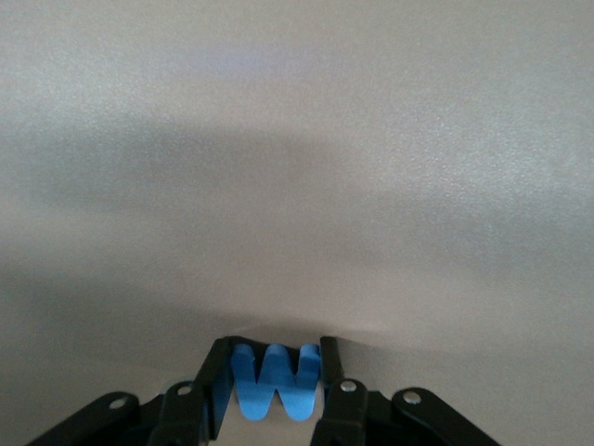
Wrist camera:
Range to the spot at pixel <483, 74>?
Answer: approximately 5.2 in
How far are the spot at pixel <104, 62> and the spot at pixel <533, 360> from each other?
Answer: approximately 8.4 in
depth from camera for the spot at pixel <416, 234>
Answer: approximately 5.7 in
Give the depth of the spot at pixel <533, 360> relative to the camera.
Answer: approximately 5.9 in
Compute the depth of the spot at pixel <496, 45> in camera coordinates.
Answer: approximately 5.2 in
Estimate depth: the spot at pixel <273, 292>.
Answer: approximately 6.0 in
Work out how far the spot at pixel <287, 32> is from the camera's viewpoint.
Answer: approximately 5.3 in
